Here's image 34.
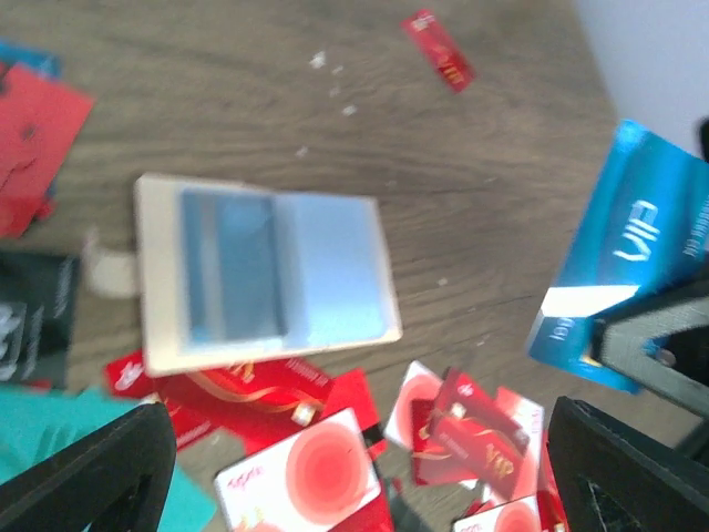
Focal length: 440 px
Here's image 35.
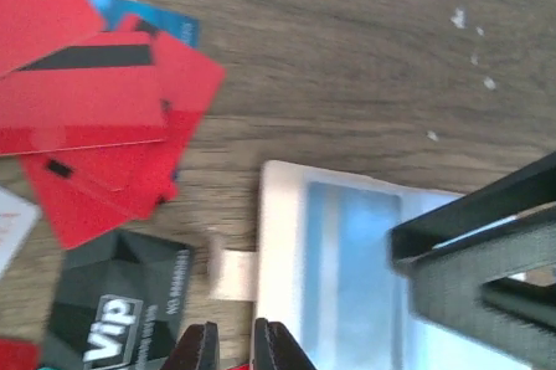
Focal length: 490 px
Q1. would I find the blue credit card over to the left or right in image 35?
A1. Left.

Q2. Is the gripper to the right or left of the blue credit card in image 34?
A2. Left.

